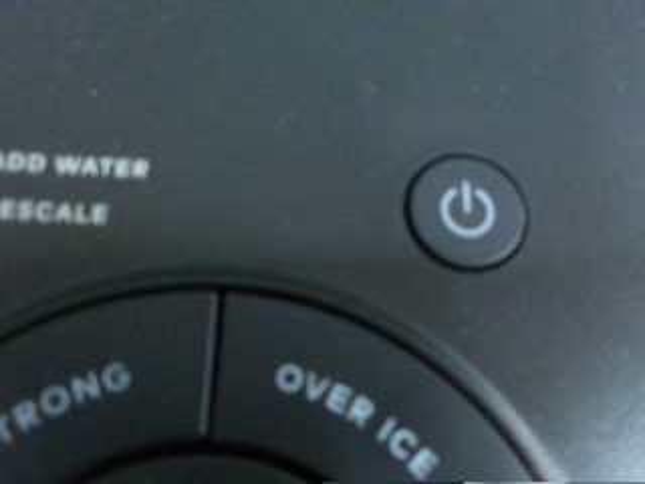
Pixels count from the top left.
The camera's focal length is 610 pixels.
[request] What's the distance from my viewpoint to the power button (cm)? Round it. Tell me briefly.
[reply] 6 centimeters from the camera.
[request] Please tell me the depth of the spot at pixel (619, 275) as seen from the camera. Report lengths in cm. Round it. Tell me briefly.
[reply] 6 centimeters or so.
